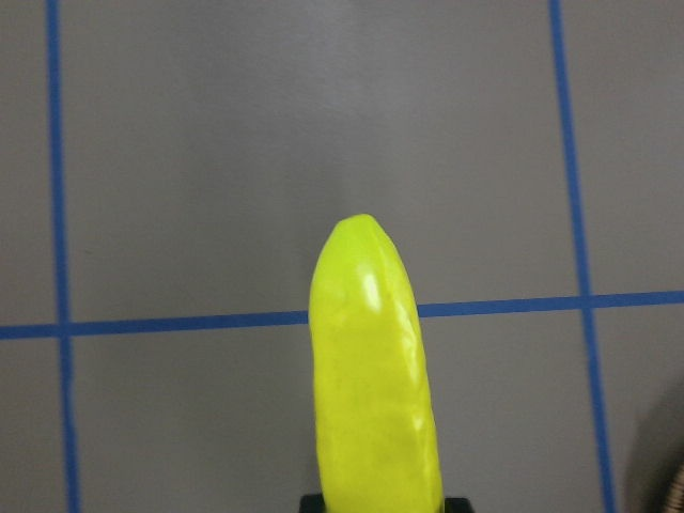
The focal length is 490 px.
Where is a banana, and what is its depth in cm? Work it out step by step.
Pixel: (376, 433)
Edge pixels: (314, 373), (424, 360)
Size in the image = √((424 − 314)² + (373 − 360)²) = 111 px
Real size ≈ 3.3 cm
Depth = focal length × real size / size in the image = 490 × 3.3 / 111 = 14.6 cm
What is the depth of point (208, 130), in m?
0.386
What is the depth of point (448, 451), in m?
0.377
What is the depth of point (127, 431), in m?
0.371
